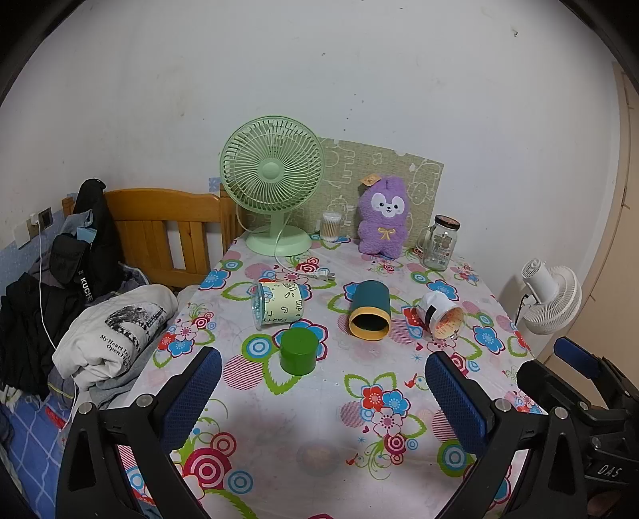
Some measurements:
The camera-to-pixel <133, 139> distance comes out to 56cm.
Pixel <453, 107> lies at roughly 51cm from the camera.
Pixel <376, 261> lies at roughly 63cm from the camera.
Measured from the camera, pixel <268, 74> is 49cm away.
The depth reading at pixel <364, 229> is 64cm.
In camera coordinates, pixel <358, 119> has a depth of 57cm.
